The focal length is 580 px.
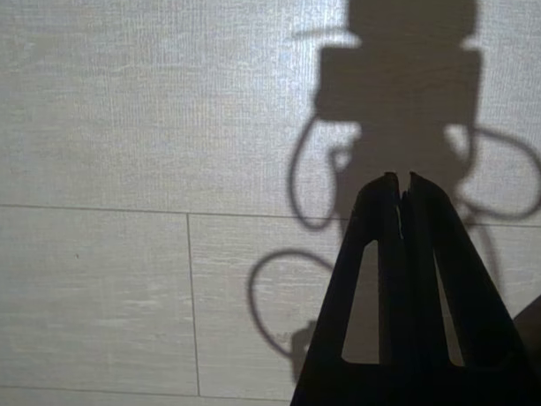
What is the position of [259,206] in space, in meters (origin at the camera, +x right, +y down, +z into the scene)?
(-0.009, 0.003, 0.521)

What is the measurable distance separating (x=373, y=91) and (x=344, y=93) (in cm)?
2.4

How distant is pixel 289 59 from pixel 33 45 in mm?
214

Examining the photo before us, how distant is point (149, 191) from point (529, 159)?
0.34m

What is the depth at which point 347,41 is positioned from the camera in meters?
0.47

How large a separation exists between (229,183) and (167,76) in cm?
10.3

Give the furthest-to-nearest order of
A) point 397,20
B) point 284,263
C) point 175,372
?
point 175,372, point 284,263, point 397,20

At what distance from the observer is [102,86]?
0.51m

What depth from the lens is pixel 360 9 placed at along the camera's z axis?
18.04 inches

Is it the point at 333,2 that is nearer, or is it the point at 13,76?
the point at 333,2

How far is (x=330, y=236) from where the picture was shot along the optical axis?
1.703ft

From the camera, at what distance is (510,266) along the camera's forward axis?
0.50m

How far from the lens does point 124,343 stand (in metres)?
0.58

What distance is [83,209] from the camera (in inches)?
21.59

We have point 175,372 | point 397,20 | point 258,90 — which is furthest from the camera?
point 175,372

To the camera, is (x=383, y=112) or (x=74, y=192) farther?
(x=74, y=192)

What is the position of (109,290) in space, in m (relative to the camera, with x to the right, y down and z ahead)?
(-0.150, 0.084, 0.570)

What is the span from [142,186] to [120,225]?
44mm

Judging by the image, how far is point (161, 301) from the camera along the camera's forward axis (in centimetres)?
56.4

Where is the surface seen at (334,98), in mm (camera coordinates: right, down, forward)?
(54, -88, 483)

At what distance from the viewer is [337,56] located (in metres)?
0.47

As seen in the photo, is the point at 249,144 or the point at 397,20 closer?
the point at 397,20

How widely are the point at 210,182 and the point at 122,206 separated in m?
0.09
